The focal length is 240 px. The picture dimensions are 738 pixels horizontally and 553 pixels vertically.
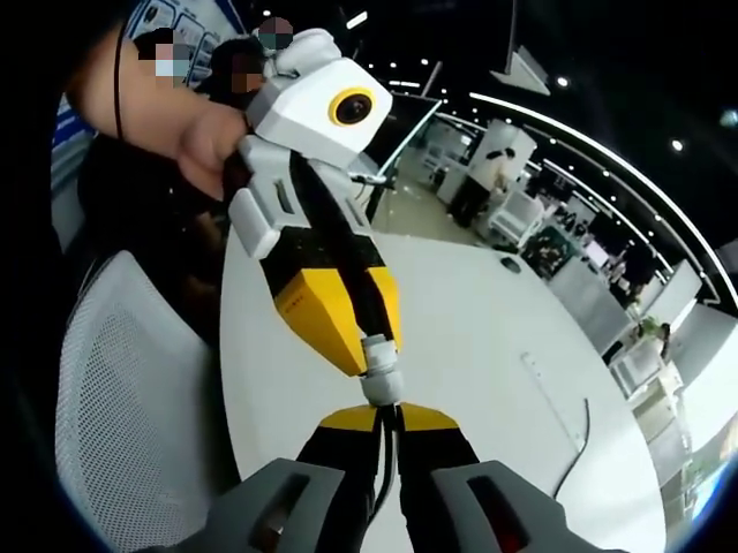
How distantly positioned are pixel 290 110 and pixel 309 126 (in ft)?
0.058

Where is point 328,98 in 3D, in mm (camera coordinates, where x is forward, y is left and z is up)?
(100, 28, 100)

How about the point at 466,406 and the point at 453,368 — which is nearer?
the point at 466,406

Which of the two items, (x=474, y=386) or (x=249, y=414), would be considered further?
(x=474, y=386)

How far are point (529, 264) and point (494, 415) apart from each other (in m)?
2.612

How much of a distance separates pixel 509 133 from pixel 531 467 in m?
5.374

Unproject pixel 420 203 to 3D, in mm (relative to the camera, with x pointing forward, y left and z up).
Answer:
(3519, -606, 1262)

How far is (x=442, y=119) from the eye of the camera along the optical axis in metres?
4.231

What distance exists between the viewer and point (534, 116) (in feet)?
10.028

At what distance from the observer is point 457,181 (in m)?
3.622

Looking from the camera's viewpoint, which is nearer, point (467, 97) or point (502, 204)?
point (502, 204)

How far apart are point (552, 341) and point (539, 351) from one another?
13.2cm

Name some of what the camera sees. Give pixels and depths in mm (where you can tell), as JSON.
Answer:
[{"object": "thin dark cable", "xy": [386, 462]}, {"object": "gland", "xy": [381, 376], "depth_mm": 101}]

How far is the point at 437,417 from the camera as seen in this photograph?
0.284ft

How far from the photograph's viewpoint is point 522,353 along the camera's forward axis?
50.0cm

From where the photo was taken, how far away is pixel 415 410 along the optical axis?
9.4 cm

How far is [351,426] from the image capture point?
0.263ft

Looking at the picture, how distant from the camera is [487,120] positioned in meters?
3.989
